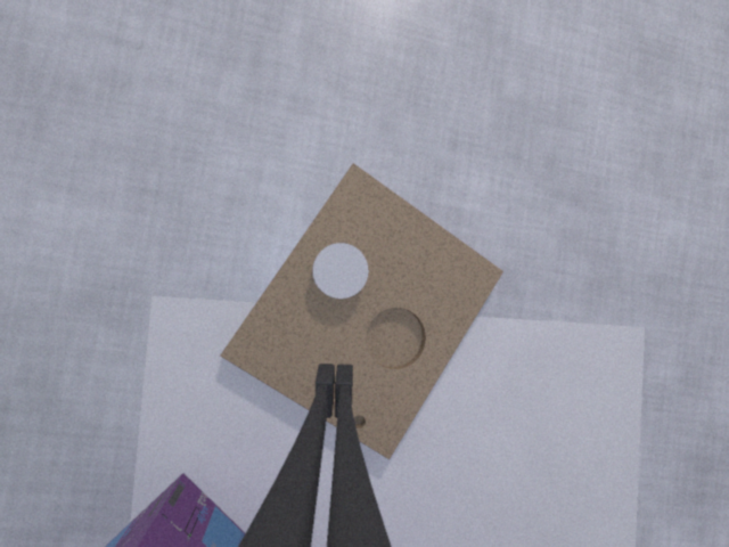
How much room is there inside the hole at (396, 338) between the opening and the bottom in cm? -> About 0.7 cm
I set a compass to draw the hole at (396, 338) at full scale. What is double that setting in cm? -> About 3.3 cm
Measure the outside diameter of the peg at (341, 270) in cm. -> About 2.8 cm
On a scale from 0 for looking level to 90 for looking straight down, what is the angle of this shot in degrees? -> About 80°
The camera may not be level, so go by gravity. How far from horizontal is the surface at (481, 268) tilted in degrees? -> About 0°
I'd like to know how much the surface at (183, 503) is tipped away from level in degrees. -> About 90°
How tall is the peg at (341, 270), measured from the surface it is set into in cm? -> About 1.1 cm
